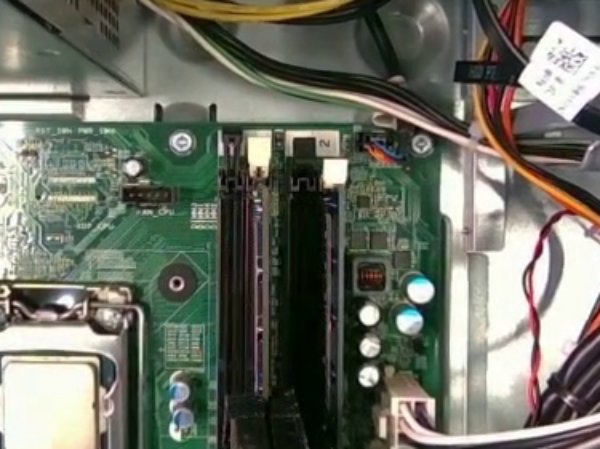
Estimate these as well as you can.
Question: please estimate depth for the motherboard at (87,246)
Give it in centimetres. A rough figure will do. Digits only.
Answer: 19

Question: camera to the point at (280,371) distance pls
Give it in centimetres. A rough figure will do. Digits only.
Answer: 19

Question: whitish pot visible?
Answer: nope

